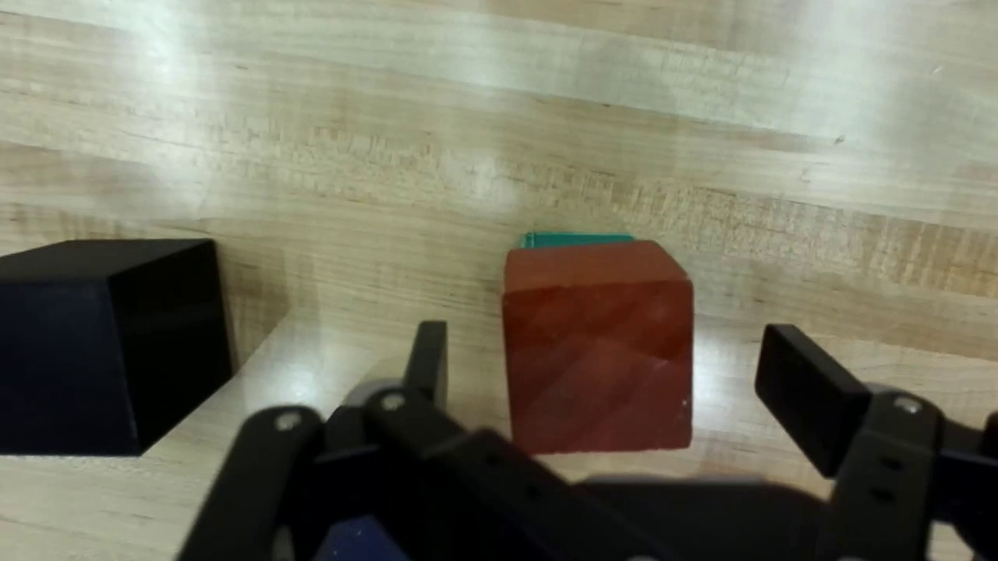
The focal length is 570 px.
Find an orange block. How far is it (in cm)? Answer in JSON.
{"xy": [599, 366], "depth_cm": 14.5}
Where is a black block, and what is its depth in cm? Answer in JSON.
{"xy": [77, 351], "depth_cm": 19.1}
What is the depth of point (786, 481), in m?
0.261
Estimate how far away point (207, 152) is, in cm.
24.1
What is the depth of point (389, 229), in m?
0.245
